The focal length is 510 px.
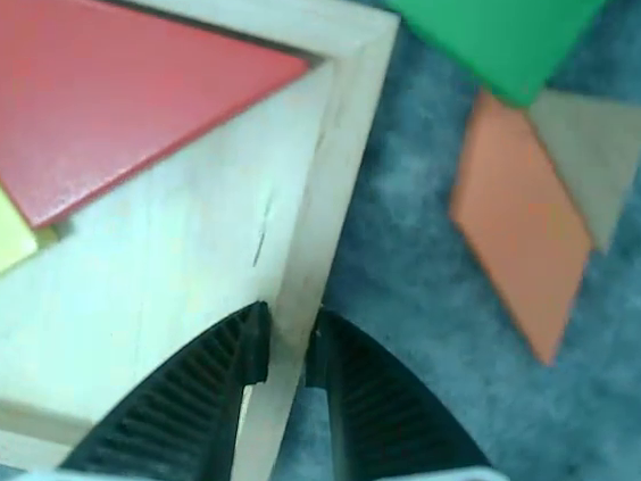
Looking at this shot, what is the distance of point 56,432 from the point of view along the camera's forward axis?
5.22 inches

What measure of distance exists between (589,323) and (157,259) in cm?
11.4

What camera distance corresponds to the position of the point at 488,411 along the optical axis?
0.147m

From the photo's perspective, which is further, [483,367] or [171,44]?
[483,367]

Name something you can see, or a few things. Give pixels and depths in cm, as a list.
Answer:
- orange parallelogram (521,234): 12.7 cm
- tan triangle (596,160): 12.4 cm

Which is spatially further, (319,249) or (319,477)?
(319,477)

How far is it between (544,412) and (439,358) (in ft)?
0.114

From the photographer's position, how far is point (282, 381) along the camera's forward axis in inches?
5.17

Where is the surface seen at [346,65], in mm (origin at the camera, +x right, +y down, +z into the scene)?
(5, -37, 109)

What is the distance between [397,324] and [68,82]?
9.8 cm

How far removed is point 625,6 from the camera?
0.397 feet

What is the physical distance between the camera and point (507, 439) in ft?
0.489

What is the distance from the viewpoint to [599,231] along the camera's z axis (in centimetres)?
12.9

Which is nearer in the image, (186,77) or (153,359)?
(186,77)

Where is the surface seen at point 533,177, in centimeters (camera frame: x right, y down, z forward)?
(5.0, -1.5, 12.3)

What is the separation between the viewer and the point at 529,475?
0.499 ft

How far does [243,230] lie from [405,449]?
0.063m

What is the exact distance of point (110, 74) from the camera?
11.1cm
